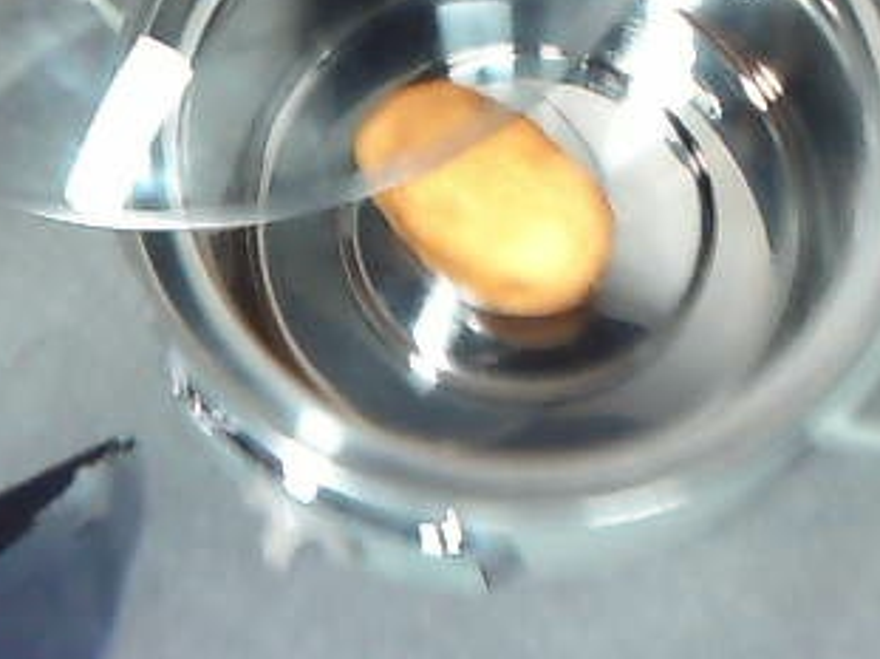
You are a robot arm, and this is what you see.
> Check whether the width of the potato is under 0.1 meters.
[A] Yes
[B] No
[A]
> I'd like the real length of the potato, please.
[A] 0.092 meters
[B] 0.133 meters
[A]
